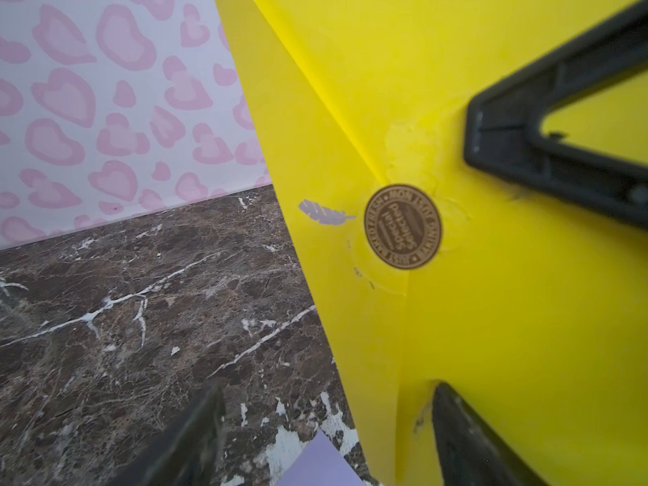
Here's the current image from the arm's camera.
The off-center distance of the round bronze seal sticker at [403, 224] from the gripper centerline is 0.8 in to the right.
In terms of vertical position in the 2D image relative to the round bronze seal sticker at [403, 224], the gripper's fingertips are further down.
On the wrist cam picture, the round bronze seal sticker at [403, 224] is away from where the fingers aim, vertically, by 2.3 in up.
